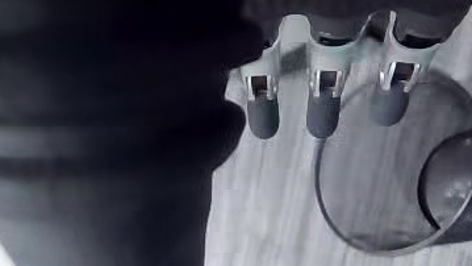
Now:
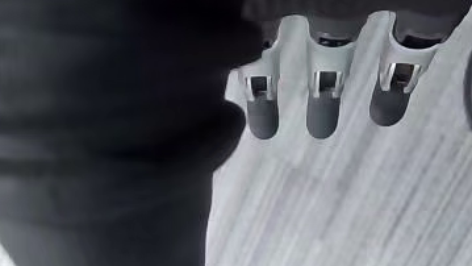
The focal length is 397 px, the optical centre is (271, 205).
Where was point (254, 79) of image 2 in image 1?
on the gripper
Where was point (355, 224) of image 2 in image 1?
out of view
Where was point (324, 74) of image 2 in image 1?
on the gripper
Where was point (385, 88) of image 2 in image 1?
on the gripper
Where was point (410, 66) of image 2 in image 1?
on the gripper
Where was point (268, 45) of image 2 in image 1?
on the gripper
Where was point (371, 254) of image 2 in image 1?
out of view
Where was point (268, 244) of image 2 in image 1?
out of view
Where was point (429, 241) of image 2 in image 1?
out of view
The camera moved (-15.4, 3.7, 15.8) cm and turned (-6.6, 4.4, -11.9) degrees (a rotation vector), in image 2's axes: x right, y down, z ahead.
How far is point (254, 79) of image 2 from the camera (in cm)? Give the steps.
In image 1: it moves with the camera, so can't triangulate
Depth ≈ 13.4 cm
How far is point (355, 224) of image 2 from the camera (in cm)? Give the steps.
In image 1: out of view, so can't triangulate
Depth ≈ 72.4 cm
